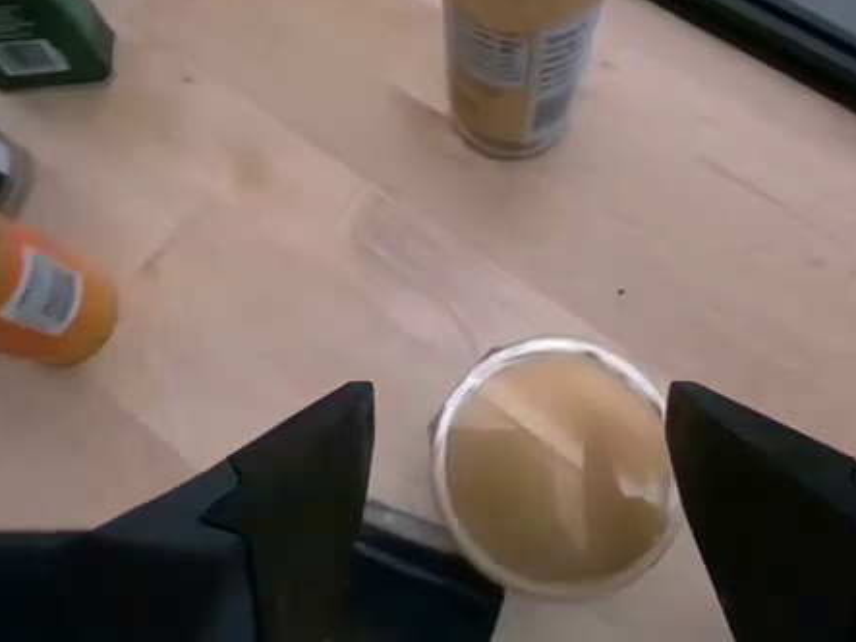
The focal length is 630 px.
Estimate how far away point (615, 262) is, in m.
0.269
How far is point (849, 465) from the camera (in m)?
0.073
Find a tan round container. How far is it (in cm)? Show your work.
Position in the image: (555, 486)
Endpoints: (533, 341), (573, 597)
Apparent size = √((573 − 533)² + (597 − 341)²) = 259 px
Actual size ≈ 5.6 cm
Distance from the camera = focal length × actual size / apparent size = 630 × 5.6 / 259 = 13.6 cm
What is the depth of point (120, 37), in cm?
30.9
